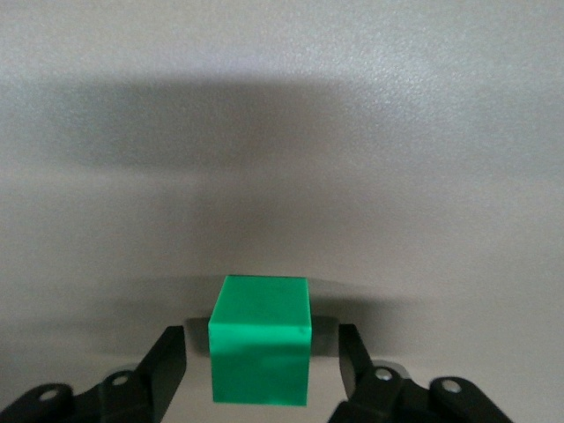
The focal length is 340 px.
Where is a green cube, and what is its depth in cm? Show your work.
Location: (259, 328)
Endpoints: (257, 403), (261, 277)
Apparent span = sqrt((261 - 257)^2 + (403 - 277)^2) = 126 px
True span: about 4.7 cm
Depth = focal length * true span / apparent span = 340 * 4.7 / 126 = 12.7 cm
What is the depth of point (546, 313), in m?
0.149
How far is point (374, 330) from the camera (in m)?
0.154
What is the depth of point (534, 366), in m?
0.158
